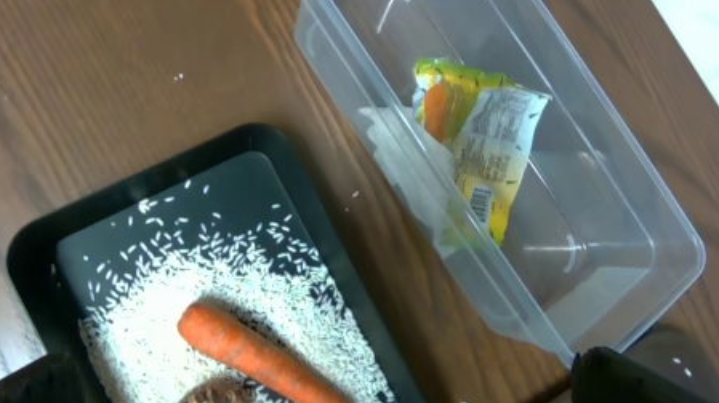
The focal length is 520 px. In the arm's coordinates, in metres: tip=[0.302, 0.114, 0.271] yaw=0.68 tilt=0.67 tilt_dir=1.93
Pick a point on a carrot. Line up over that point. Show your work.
Carrot: at (213, 330)
Where the gripper would land: (228, 308)
Gap right in the image ≈ -0.010 m
Gap up in the image ≈ -0.012 m
Image right, in the arm's axes = (cos(yaw), sin(yaw)) = (cos(0.68), sin(0.68)) = (0.778, 0.629)
Image up, in the arm's axes = (-sin(yaw), cos(yaw)) = (-0.629, 0.778)
Move = gap right × image right + gap up × image up = -0.010 × (0.778, 0.629) + (-0.012) × (-0.629, 0.778) = (0.000, -0.016) m
New position = tip + move = (0.302, 0.114) + (0.000, -0.016) = (0.302, 0.098) m
Distance to move = √(0.000² + (-0.016)²) = 0.016 m
Already lined up (within 0.02 m)? 0.016 < 0.02, so yes
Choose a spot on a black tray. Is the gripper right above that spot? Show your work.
Black tray: at (53, 303)
Where the gripper would land: (228, 308)
Gap right in the image ≈ -0.112 m
Gap up in the image ≈ 0.003 m
Image right, in the arm's axes = (cos(yaw), sin(yaw)) = (cos(0.68), sin(0.68)) = (0.778, 0.629)
Image up, in the arm's axes = (-sin(yaw), cos(yaw)) = (-0.629, 0.778)
Move = gap right × image right + gap up × image up = -0.112 × (0.778, 0.629) + 0.003 × (-0.629, 0.778) = (-0.089, -0.068) m
New position = tip + move = (0.302, 0.114) + (-0.089, -0.068) = (0.213, 0.046) m
Distance to move = √((-0.089)² + (-0.068)²) = 0.112 m
Lined up (within 0.02 m)? 0.112 ≥ 0.02, so no
